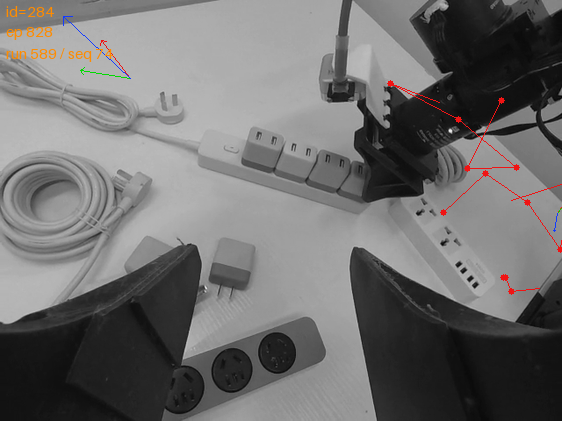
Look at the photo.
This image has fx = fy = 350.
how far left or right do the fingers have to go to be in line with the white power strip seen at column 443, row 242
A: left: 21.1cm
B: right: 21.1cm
B
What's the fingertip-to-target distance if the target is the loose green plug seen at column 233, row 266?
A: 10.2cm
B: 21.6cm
B
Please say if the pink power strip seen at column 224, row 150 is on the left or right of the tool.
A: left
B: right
A
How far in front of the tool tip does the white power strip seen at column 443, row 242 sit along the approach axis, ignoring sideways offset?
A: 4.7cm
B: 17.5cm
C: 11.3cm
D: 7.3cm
B
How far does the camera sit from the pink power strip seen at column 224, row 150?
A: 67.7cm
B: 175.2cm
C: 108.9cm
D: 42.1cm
D
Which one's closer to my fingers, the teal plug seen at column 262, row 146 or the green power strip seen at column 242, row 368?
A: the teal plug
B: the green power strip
B
